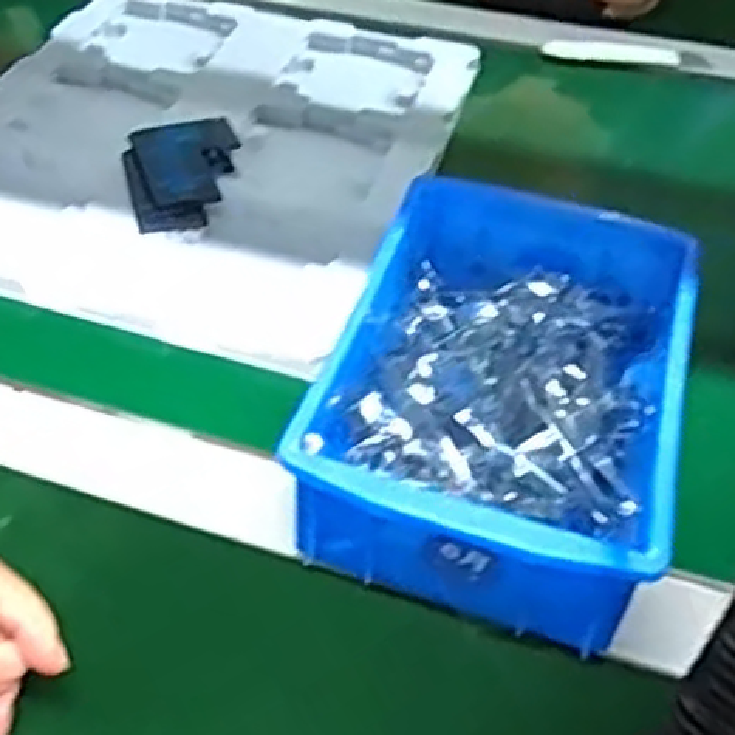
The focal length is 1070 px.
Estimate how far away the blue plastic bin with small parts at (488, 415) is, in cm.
44.6
